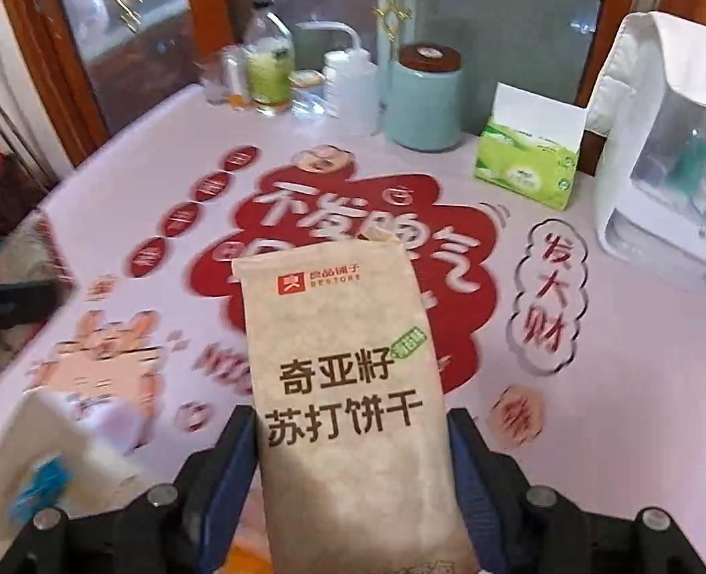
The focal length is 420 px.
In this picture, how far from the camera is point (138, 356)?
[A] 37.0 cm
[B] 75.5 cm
A
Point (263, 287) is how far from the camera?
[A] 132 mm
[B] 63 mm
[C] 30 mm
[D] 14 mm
A
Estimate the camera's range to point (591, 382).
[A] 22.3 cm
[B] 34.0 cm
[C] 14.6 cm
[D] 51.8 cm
B
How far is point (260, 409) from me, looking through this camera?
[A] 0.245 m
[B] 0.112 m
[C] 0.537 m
B
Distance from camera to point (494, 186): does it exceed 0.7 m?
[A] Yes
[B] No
B
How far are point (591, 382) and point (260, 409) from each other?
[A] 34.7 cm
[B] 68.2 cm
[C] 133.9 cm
A
